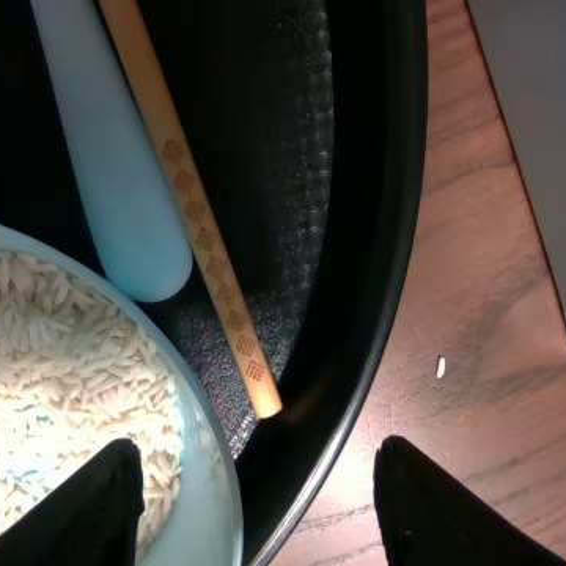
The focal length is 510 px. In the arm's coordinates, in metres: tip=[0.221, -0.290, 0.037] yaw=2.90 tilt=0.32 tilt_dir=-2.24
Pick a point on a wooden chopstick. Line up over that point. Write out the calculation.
Wooden chopstick: pixel (258, 374)
Going straight down, the gripper lands at: (236, 385)
Offset right in the image ≈ 0.005 m
Offset up in the image ≈ 0.005 m
Image right, in the arm's axes = (cos(yaw), sin(yaw)) = (cos(2.90), sin(2.90)) = (-0.971, 0.239)
Image up, in the arm's axes = (-sin(yaw), cos(yaw)) = (-0.239, -0.971)
Move = offset right × image right + offset up × image up = 0.005 × (-0.971, 0.239) + 0.005 × (-0.239, -0.971) = (-0.006, -0.004) m
New position = tip + move = (0.221, -0.290) + (-0.006, -0.004) = (0.215, -0.294) m
Length of the move = √((-0.006)² + (-0.004)²) = 0.007 m
Lined up to begin with (within 0.02 m)? 0.007 < 0.02, so yes
